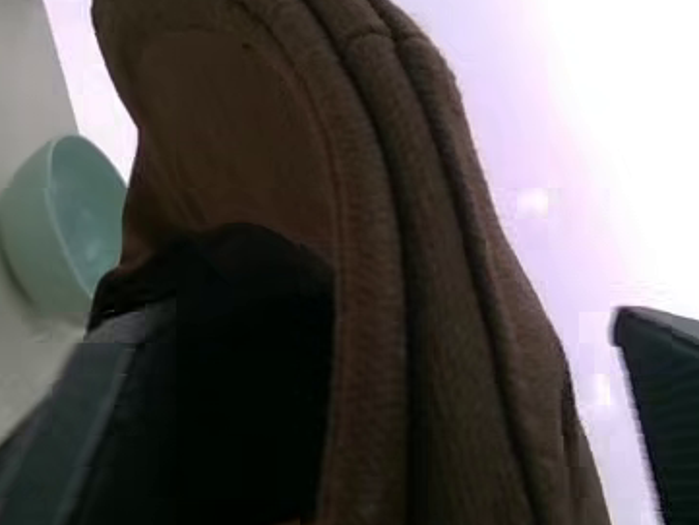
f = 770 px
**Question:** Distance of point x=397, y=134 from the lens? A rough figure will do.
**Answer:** Roughly 8 centimetres.

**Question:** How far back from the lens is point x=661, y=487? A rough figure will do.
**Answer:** Around 9 centimetres.

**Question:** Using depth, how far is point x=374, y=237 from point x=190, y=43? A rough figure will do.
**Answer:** 6 centimetres or so.

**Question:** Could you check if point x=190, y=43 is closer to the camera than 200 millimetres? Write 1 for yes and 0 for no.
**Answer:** 1

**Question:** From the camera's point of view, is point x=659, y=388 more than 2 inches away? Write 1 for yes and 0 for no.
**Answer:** 1

